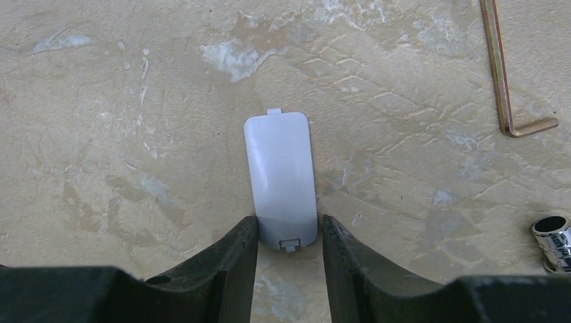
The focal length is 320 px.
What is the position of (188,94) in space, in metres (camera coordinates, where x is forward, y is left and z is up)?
(0.136, 0.041, 0.028)

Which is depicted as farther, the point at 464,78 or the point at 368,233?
the point at 368,233

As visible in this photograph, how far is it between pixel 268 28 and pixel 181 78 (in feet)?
0.136

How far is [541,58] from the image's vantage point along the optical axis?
12.8cm

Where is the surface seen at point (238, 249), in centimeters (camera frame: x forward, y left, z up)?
(9.9, 1.5, -2.7)

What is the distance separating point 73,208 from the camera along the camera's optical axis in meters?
0.153

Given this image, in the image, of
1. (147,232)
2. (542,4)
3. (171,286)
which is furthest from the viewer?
(147,232)

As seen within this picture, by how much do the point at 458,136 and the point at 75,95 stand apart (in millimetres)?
166

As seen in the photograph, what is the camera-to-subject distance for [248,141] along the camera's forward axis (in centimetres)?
13.9

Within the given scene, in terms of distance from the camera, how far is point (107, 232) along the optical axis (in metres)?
0.156

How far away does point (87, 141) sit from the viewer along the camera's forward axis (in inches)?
5.63

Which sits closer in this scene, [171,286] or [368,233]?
[171,286]

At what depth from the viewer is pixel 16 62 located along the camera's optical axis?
13.4cm

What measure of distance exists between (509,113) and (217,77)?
123 mm

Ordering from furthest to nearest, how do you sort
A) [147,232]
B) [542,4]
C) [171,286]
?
[147,232], [542,4], [171,286]

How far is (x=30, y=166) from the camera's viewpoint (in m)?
0.147

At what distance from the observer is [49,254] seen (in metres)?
0.160

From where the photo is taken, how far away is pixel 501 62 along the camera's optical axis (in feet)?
0.410

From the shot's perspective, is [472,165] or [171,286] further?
[472,165]

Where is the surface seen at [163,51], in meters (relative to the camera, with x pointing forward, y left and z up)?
(0.131, 0.049, 0.045)

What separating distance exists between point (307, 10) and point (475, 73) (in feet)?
0.242

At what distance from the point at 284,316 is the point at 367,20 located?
0.487ft

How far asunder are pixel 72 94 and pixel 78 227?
0.064 meters
